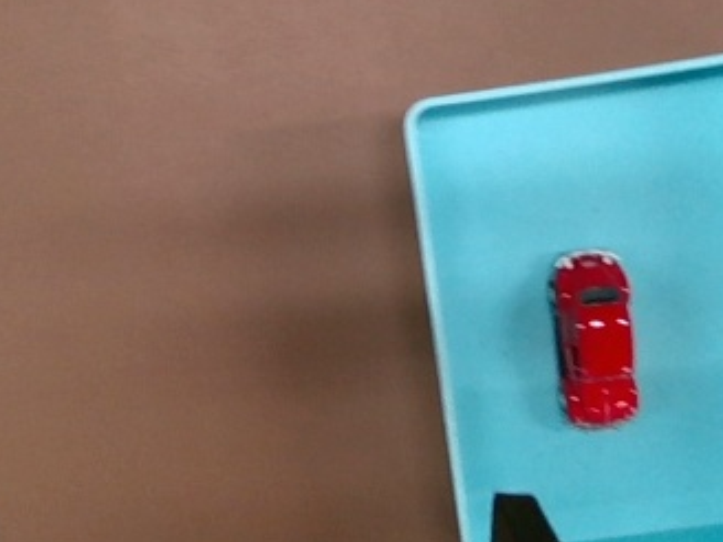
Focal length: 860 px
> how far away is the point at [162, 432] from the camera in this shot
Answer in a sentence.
The camera sees the point at [162, 432] at a depth of 56.8 cm.
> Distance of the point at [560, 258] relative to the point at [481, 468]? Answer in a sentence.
A straight line from the point at [481, 468] to the point at [560, 258] would be 14.9 cm long.
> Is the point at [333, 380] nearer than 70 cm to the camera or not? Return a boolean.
true
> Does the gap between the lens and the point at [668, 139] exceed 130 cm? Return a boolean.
false
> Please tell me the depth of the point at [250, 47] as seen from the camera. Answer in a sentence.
Judging by eye, the point at [250, 47] is 51.7 cm from the camera.
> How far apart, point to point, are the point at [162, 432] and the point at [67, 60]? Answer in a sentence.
As the crow flies, the point at [162, 432] to the point at [67, 60] is 25.0 cm.
